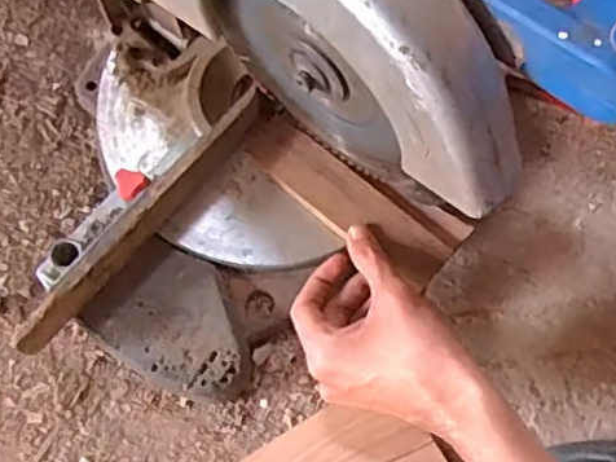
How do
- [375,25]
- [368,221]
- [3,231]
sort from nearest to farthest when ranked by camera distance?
[375,25] → [368,221] → [3,231]

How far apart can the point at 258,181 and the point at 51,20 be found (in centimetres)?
22.4

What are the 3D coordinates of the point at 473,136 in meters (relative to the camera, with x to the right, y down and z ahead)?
(0.071, -0.040, 0.313)

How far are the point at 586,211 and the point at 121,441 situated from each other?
36.5 centimetres

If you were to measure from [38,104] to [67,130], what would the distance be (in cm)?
3.2

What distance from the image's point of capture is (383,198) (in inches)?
18.54

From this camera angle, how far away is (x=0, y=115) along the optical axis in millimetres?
550

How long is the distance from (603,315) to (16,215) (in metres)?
0.423

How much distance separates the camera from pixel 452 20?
296mm

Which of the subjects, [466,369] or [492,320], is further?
[492,320]

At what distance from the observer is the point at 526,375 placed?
490 mm

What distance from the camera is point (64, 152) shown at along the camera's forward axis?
0.540 m

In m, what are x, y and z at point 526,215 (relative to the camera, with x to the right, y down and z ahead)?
(0.158, -0.011, 0.523)

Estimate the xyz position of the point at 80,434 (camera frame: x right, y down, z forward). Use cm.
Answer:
(-15.3, 13.7, 48.8)

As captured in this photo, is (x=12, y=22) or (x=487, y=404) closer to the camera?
(x=487, y=404)

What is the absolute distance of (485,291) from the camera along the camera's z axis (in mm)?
507

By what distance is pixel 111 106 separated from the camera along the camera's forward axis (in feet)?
1.656

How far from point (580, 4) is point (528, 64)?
0.097 feet

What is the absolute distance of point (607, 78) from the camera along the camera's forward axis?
281 millimetres

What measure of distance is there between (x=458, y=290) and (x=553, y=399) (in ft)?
0.322

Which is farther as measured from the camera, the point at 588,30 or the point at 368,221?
the point at 368,221

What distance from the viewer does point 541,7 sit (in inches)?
11.49

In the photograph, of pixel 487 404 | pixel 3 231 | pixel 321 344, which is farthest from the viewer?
pixel 3 231
